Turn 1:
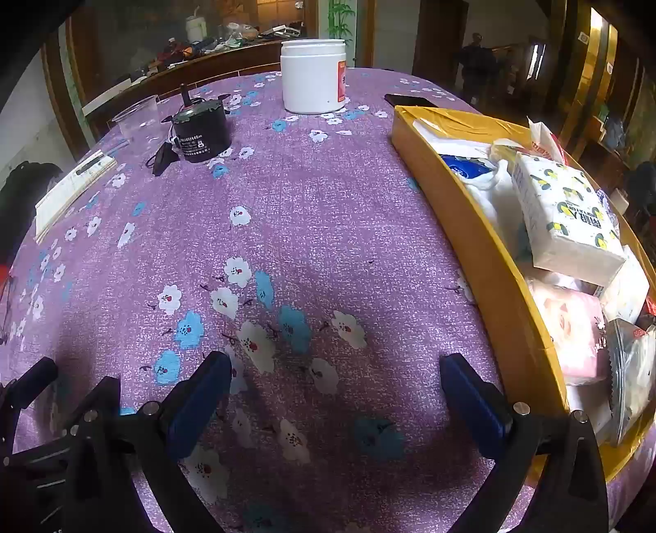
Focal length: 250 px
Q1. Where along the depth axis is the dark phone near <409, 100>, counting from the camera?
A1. roughly 31.8cm

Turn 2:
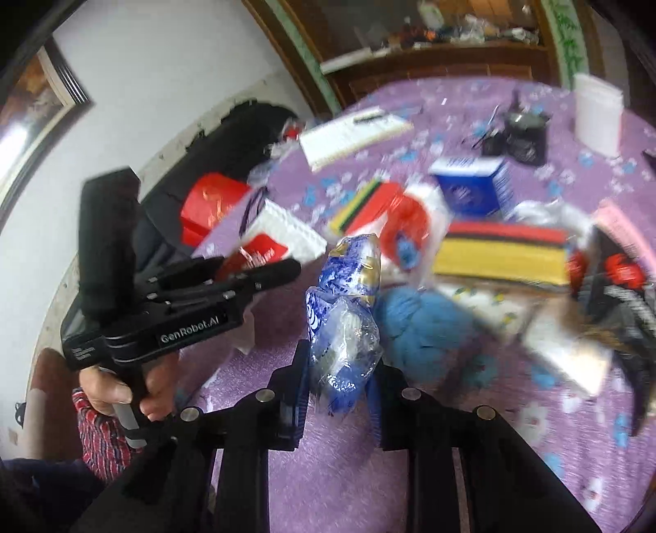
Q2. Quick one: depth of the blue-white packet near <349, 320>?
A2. roughly 9.6cm

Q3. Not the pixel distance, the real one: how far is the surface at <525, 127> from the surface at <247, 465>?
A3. roughly 32.7cm

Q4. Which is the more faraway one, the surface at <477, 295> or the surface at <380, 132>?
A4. the surface at <380, 132>

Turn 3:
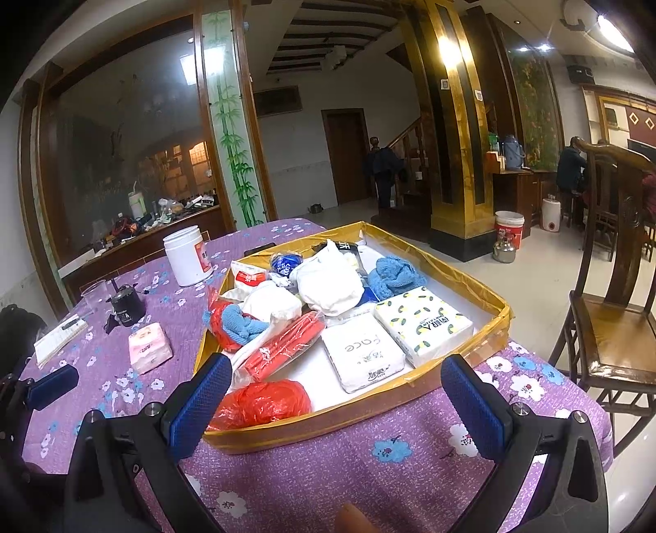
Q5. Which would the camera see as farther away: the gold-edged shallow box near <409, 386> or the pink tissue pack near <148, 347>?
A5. the pink tissue pack

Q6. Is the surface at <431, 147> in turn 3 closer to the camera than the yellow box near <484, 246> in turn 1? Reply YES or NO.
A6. NO

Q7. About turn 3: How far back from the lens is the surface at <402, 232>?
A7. roughly 283.4cm

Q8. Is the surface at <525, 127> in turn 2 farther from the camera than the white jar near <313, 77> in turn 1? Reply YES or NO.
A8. NO

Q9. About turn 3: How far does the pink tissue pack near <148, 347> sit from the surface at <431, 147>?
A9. roughly 228.3cm

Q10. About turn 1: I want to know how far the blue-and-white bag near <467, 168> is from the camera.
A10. roughly 19.8cm

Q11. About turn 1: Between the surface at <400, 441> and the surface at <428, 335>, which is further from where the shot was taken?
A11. the surface at <428, 335>

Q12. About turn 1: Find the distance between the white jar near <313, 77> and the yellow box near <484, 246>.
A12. roughly 27.9cm

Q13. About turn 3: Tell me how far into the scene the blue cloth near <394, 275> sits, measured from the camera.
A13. roughly 24.8cm

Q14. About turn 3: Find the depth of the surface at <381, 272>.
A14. roughly 25.6cm

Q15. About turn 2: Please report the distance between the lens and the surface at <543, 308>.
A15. roughly 10.9cm

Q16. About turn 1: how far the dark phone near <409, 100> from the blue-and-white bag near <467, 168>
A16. roughly 22.2cm

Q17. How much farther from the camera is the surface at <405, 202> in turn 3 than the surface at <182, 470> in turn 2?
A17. 320.9cm

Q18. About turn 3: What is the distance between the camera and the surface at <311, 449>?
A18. roughly 13.6cm

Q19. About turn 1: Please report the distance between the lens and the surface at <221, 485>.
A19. roughly 7.7cm

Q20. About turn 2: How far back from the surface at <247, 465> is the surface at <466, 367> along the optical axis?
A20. roughly 8.2cm

